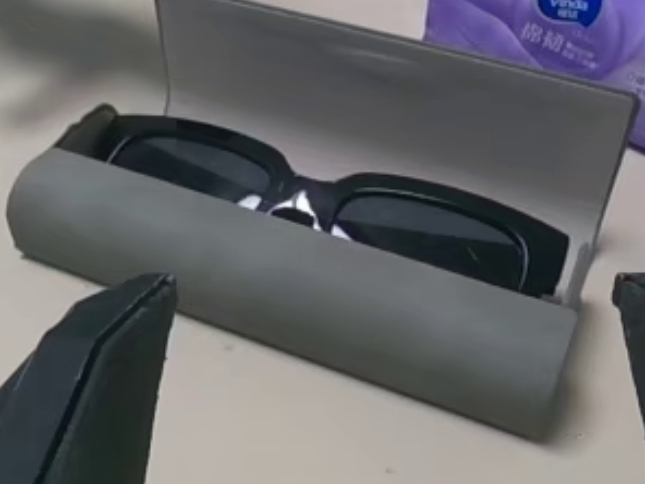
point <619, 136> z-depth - 0.244 m.
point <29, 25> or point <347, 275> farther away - Point <29, 25>.
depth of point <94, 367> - 0.098 m.
